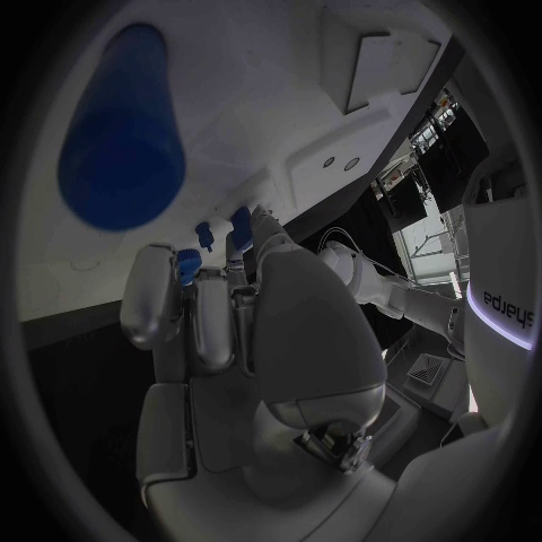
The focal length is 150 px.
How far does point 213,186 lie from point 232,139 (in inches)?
1.33

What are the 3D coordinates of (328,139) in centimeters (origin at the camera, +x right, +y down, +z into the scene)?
(5.1, -8.7, 10.2)

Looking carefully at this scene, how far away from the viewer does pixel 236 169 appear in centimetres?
9.4

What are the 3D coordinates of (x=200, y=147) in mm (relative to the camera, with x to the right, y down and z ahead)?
(-34, -50, 63)

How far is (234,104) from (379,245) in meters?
1.46

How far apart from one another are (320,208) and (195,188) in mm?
281

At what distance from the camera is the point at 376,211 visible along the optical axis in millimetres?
1109

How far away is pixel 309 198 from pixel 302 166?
93mm

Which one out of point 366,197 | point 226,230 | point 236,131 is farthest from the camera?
point 366,197

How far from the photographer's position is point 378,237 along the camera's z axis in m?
1.10

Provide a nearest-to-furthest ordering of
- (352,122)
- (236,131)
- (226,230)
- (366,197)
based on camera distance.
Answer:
(236,131)
(352,122)
(226,230)
(366,197)

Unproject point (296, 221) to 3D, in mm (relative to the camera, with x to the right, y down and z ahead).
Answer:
(63, -82, 308)

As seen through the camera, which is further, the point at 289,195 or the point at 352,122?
the point at 289,195

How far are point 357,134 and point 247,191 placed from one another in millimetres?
107

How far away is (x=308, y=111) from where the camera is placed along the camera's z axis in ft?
0.24

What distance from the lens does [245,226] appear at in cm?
13.4

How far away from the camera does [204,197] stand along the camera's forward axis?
0.10m

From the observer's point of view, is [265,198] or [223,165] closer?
[223,165]

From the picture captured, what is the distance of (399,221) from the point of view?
107.0 centimetres

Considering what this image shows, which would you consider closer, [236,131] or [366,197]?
[236,131]

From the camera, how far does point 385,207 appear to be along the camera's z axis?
1.13 m

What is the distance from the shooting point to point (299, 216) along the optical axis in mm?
282

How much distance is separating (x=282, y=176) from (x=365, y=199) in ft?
4.63
